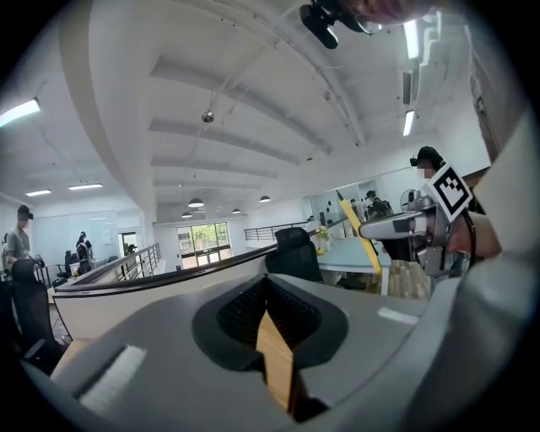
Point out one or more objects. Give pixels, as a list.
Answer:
- knife (358, 230)

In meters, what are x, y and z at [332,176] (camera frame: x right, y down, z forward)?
(2.846, -1.674, 5.138)

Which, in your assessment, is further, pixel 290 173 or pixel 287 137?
pixel 290 173

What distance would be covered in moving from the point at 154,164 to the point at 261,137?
3.59 meters

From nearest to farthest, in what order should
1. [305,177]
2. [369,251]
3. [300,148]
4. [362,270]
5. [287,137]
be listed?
1. [369,251]
2. [362,270]
3. [287,137]
4. [300,148]
5. [305,177]

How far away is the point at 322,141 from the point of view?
4.11 m

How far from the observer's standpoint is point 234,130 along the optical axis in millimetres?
3122

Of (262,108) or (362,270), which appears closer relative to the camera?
(362,270)

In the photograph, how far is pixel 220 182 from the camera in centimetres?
599.6

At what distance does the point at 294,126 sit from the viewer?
306.2 cm

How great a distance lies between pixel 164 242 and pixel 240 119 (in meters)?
6.81

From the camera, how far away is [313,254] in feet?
3.52

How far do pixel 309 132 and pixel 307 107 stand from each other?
108.5 cm

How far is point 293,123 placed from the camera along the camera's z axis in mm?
3001

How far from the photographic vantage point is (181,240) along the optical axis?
602.0 centimetres

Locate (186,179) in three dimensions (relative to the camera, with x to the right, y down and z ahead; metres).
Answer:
(-3.544, -1.531, 4.844)

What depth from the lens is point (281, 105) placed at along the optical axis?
2.41 metres

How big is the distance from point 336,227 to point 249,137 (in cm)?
350.5
